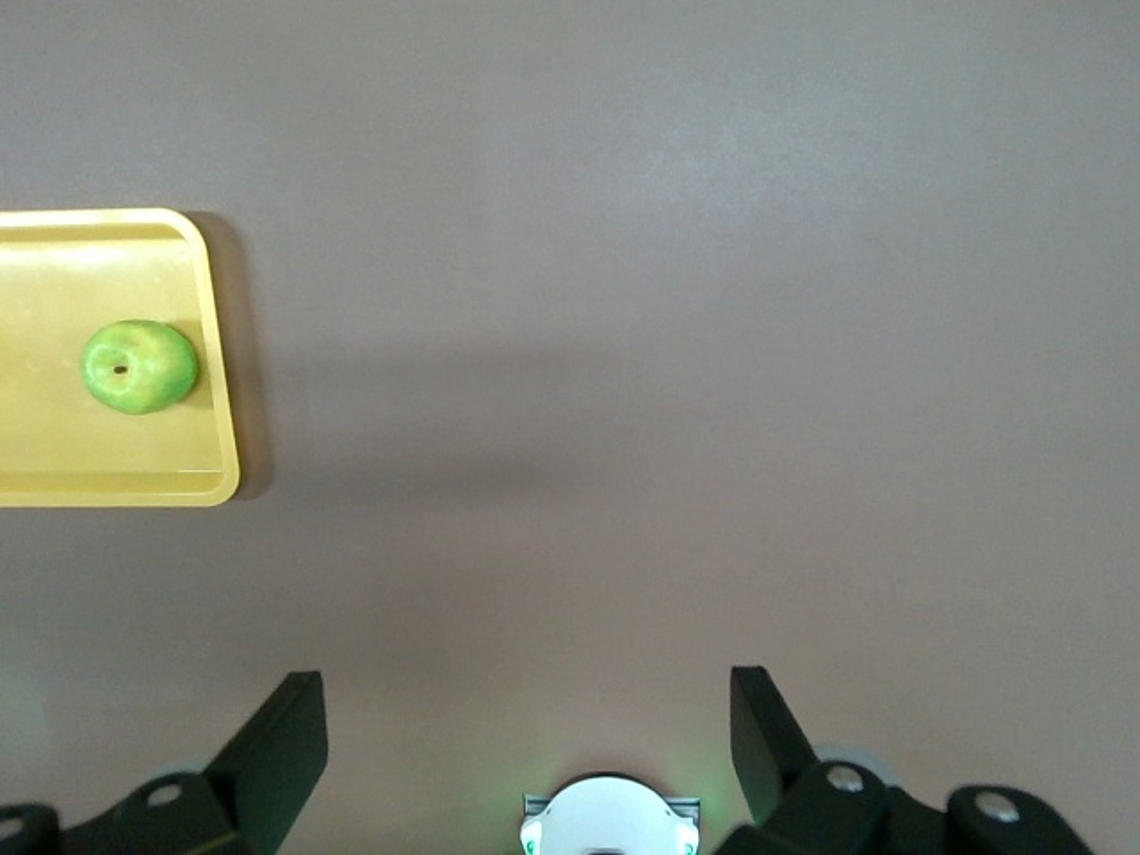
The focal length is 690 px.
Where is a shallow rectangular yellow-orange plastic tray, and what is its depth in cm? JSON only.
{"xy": [81, 271], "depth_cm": 60.7}
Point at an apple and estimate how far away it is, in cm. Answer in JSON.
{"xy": [139, 364], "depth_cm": 55.9}
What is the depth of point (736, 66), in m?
0.536
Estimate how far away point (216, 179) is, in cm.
58.3
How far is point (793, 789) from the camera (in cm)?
10.7
